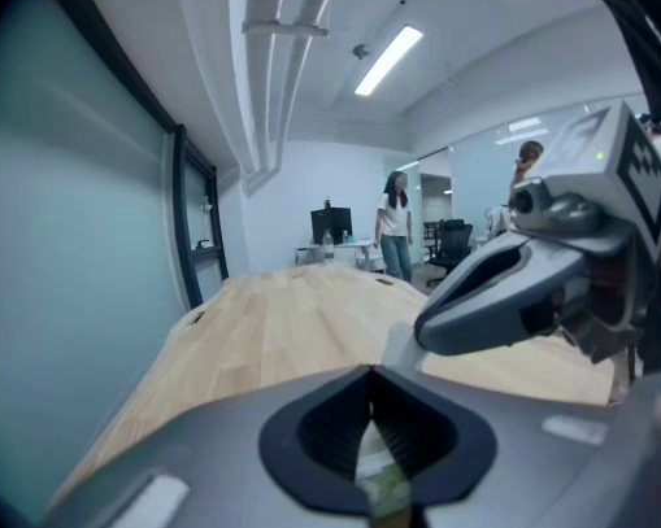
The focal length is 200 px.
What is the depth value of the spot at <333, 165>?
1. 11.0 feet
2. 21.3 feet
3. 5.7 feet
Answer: 1
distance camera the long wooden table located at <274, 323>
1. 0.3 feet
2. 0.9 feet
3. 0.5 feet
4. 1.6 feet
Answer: 4
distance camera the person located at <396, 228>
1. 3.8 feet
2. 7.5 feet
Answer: 2
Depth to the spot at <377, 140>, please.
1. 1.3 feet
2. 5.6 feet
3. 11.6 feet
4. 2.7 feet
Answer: 3
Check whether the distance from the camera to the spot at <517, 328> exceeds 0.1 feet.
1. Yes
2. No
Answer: 1
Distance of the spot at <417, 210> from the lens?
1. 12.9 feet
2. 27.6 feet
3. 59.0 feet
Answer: 1
